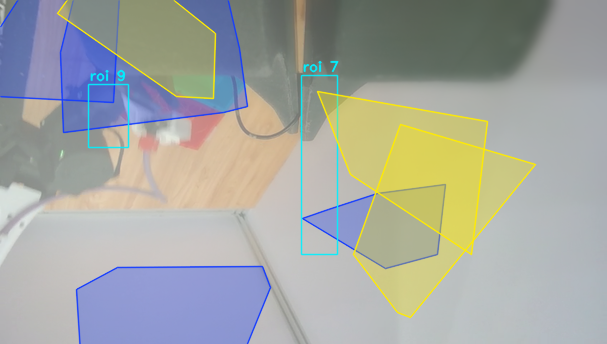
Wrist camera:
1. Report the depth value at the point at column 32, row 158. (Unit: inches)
14.4
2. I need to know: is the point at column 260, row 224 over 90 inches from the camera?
No
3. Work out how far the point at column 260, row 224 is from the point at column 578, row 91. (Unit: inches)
37.5
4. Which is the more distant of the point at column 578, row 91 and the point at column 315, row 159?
point at column 315, row 159
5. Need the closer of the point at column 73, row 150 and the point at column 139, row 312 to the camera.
point at column 73, row 150
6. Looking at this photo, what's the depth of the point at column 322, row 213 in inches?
37.6
